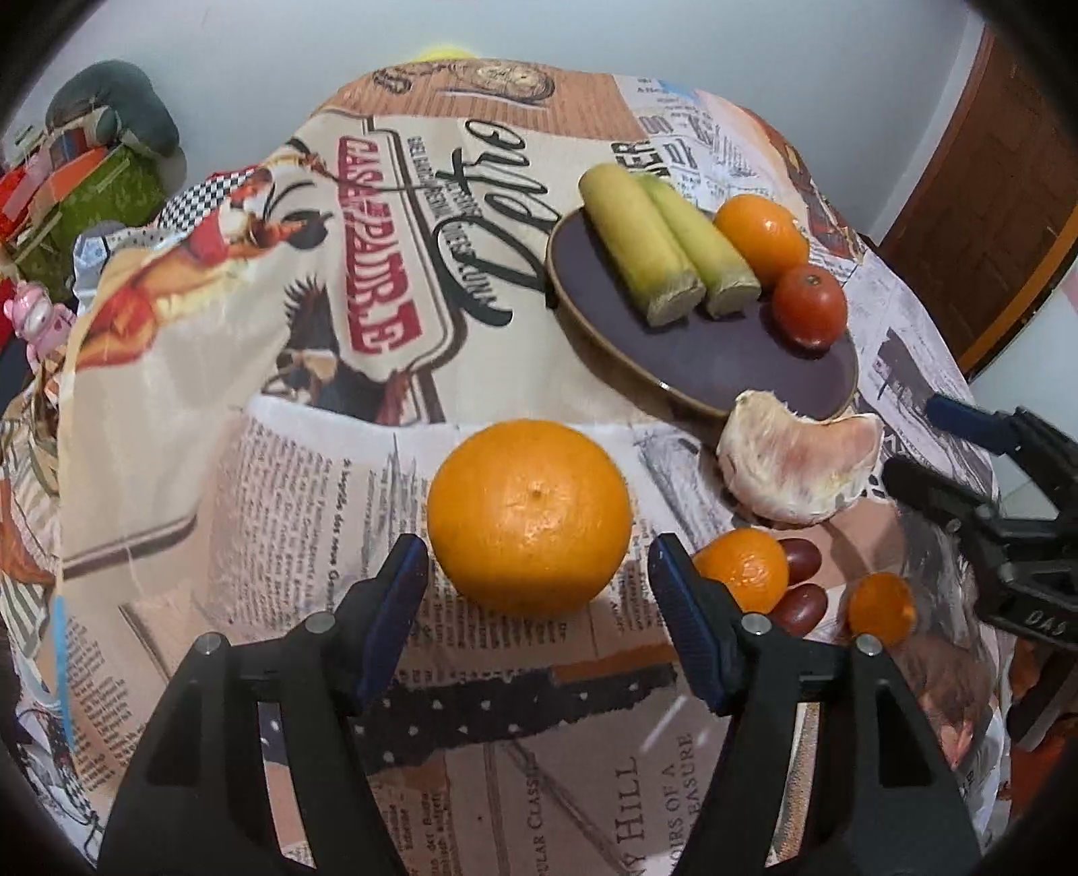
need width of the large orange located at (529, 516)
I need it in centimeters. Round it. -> Just about 6 cm.
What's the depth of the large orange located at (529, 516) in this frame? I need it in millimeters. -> Looks like 107 mm.
